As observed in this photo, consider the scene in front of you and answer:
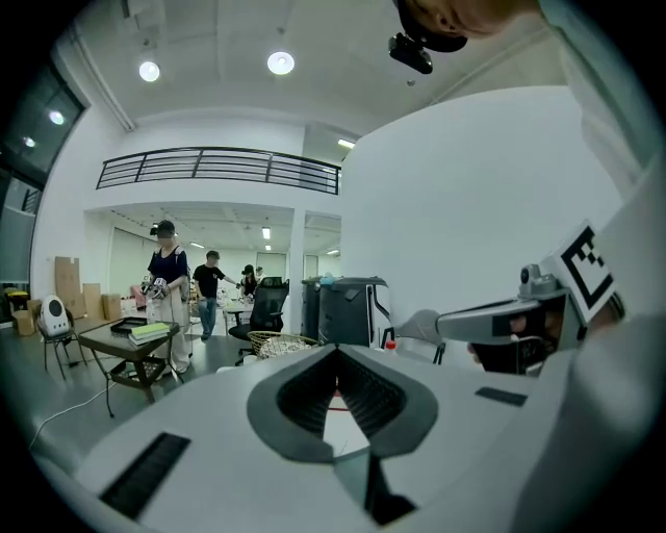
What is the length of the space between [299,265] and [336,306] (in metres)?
1.624

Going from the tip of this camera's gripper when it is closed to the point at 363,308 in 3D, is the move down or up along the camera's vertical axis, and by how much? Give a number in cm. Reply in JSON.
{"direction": "down", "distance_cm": 33.2}

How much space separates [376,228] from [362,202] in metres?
0.617

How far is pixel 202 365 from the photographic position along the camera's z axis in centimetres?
133.2

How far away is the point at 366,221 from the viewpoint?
227.3 cm

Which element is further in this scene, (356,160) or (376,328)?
(356,160)

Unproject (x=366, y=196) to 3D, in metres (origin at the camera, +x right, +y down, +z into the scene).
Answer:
(0.525, -1.096, 2.297)

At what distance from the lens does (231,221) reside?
3.452 metres

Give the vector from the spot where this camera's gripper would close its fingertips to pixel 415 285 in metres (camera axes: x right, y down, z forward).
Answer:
(0.809, 0.139, 1.330)

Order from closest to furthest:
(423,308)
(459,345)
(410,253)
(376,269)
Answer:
(459,345) < (423,308) < (410,253) < (376,269)

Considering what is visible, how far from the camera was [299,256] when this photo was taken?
282.7 centimetres

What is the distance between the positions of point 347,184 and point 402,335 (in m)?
2.808

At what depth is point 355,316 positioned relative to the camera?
1.359 metres

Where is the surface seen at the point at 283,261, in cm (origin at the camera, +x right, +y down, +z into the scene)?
(-210.6, -19.3, 648.9)

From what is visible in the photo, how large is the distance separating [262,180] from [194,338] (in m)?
3.165

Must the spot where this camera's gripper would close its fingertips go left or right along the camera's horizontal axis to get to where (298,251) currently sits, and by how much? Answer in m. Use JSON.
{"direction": "left", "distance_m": 0.649}

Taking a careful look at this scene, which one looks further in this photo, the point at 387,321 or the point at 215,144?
the point at 215,144

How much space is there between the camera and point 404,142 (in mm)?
1549

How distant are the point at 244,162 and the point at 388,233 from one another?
10.285ft

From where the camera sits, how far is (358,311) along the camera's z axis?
136.6 centimetres

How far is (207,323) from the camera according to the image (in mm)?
2192

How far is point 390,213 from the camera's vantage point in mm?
1817

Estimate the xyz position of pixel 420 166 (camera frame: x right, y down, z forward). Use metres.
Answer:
(0.934, -1.070, 1.374)

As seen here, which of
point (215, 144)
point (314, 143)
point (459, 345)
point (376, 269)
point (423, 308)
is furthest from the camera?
point (314, 143)

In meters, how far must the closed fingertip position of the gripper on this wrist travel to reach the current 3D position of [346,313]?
1.300

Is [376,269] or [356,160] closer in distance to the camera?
[376,269]

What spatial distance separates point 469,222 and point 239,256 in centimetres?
687.4
